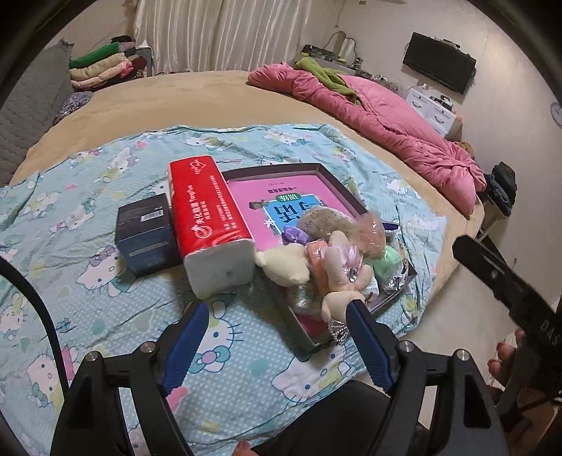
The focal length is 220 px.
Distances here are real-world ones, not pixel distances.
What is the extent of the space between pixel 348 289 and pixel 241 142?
0.452m

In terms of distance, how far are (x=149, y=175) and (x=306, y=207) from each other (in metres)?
0.320

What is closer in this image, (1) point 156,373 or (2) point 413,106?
(1) point 156,373

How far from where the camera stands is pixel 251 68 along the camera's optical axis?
85.40 inches

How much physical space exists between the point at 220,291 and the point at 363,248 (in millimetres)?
178

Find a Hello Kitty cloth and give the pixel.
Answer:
(88, 281)

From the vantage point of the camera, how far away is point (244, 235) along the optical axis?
0.206m

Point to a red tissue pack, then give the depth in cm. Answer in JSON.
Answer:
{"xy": [207, 218], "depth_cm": 21.1}

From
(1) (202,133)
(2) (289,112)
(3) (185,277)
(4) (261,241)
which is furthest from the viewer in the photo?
(2) (289,112)

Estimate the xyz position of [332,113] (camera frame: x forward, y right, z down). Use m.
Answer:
(0.804, 0.236, -0.584)

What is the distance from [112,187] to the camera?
0.325 meters

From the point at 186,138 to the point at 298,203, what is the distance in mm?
345

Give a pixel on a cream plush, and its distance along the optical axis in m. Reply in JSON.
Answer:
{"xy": [285, 263], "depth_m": 0.220}

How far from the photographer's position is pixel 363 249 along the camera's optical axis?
0.762 feet

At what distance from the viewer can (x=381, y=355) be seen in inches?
2.81

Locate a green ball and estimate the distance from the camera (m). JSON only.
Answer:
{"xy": [386, 260], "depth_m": 0.261}

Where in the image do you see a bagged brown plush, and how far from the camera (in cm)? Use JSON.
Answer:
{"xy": [372, 228], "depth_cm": 23.8}

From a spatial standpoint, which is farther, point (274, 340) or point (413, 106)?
point (413, 106)

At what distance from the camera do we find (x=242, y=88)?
89.1 cm

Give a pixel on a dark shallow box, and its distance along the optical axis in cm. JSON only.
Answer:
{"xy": [316, 168], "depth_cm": 44.2}

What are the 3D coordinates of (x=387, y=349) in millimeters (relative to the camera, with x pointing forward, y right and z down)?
(72, 44, 42)

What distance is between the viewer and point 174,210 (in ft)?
0.717

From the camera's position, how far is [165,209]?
237mm
